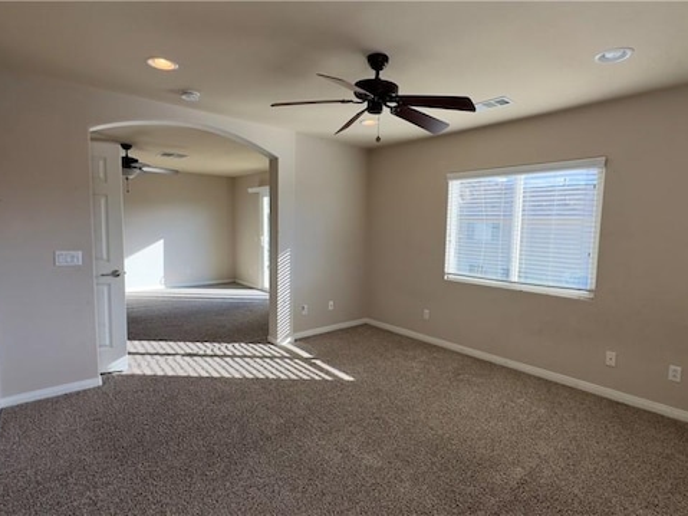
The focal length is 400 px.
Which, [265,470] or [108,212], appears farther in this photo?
[108,212]

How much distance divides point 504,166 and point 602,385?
2.19 meters

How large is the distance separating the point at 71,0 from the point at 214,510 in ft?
8.49

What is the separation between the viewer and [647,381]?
9.94 ft

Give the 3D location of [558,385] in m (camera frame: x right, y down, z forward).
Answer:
(1.94, 1.16, 3.49)

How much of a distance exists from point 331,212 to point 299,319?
1.41 m

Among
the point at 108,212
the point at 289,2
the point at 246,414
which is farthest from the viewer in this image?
the point at 108,212

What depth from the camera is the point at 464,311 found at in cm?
437

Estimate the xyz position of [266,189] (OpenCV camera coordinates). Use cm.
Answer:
(-153, -138, 802)

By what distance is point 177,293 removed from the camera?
302 inches

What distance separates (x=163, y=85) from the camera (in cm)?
313

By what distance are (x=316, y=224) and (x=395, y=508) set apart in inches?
135

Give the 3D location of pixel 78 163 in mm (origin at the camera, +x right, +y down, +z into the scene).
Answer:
(-2109, -757, 3261)

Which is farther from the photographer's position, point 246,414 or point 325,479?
point 246,414

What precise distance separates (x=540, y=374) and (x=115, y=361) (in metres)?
4.04

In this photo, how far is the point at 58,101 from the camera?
3149 millimetres

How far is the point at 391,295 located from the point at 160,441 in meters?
3.26

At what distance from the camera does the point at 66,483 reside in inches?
87.4

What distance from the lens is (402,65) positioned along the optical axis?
2574mm

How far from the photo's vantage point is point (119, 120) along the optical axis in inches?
134

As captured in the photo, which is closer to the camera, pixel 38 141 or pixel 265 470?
pixel 265 470

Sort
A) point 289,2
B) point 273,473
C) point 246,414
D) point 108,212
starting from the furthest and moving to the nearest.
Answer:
1. point 108,212
2. point 246,414
3. point 273,473
4. point 289,2

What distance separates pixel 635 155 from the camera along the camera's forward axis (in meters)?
3.03
